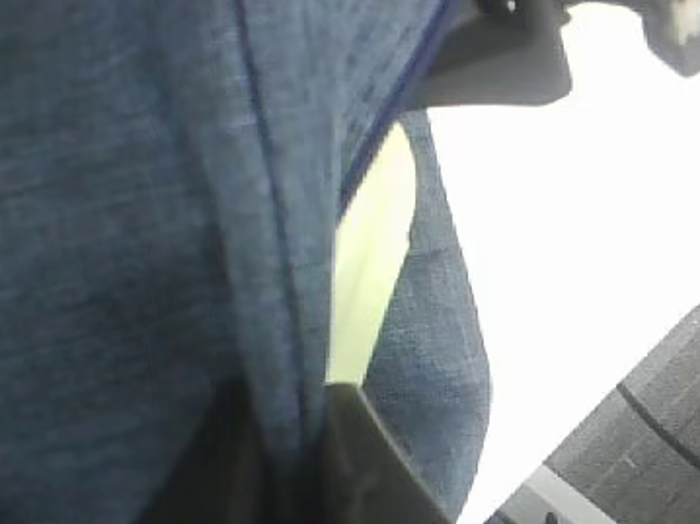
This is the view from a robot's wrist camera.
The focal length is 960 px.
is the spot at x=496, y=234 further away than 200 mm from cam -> Yes
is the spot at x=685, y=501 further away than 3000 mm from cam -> No
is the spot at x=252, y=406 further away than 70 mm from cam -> Yes
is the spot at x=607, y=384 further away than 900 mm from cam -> No
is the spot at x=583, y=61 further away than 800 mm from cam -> No
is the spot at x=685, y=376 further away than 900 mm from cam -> Yes
